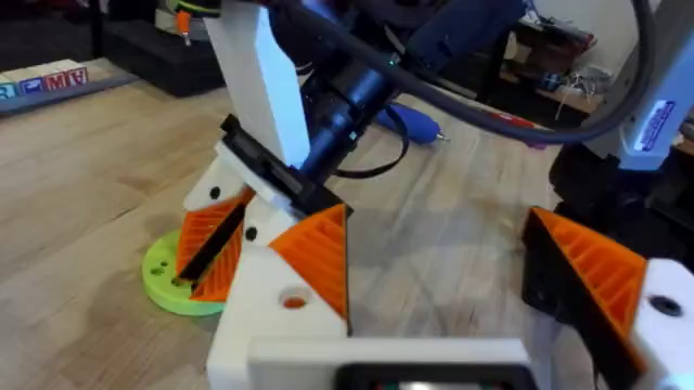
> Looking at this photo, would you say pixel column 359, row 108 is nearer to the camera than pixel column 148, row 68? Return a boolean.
true
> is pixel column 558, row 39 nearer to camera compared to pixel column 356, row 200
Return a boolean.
false
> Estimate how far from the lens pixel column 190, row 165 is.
47 cm
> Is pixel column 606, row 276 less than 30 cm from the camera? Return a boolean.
true
